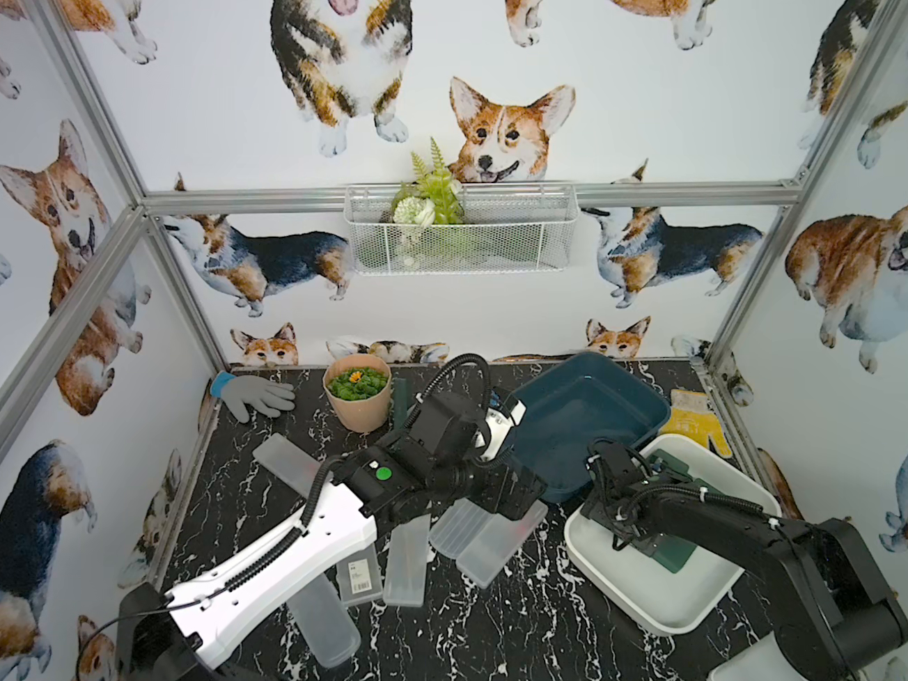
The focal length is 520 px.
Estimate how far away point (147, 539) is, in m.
0.97
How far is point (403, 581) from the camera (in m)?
0.89
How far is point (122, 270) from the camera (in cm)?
85.9
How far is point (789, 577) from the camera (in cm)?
46.0
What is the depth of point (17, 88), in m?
0.69
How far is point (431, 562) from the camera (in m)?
0.93
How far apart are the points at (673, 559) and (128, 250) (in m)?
1.07
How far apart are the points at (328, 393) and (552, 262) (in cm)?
49.8
